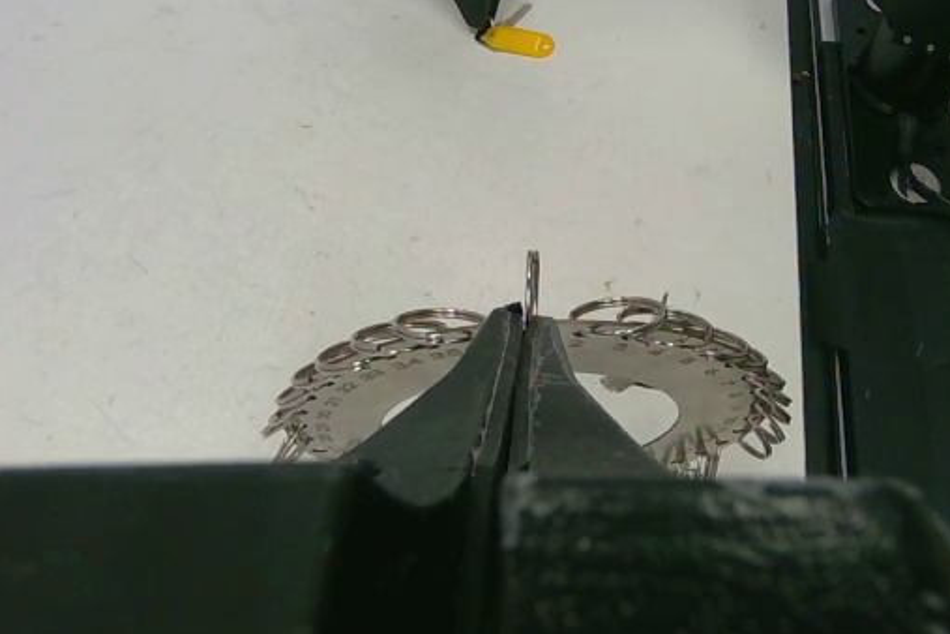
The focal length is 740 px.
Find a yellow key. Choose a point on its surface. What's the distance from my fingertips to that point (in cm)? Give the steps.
Where the fingertips would meet: pixel (524, 329), depth ≈ 14.9 cm
Yellow key: pixel (519, 42), depth ≈ 51.2 cm
Forward = object depth − fingertip depth = 51.2 − 14.9 = 36.3 cm
Right of the fingertips ≈ -1.5 cm
Down from the fingertips ≈ -15.8 cm
Distance = √(forward² + right² + down²) = √(36.3² + (-1.5)² + (-15.8)²) = 39.6 cm
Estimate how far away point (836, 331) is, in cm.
40.5
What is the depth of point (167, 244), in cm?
43.1
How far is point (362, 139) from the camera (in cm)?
47.2
